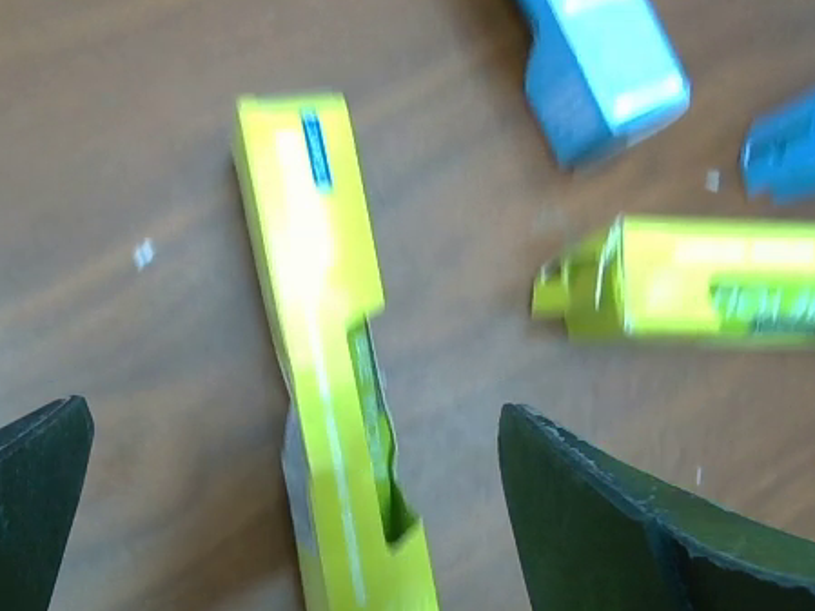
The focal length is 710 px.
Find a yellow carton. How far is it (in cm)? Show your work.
Location: (757, 281)
Endpoints: (715, 338), (718, 220)
Size in pixels = √((718 - 715)² + (338 - 220)²) = 118 px
True size ≈ 3.8 cm
Depth = focal length · true size / size in pixels = 710 · 3.8 / 118 = 22.9 cm
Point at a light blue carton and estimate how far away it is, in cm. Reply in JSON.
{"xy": [607, 82], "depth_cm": 22.4}
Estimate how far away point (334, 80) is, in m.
0.25
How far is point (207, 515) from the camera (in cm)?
22.2
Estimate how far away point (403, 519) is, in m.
0.20
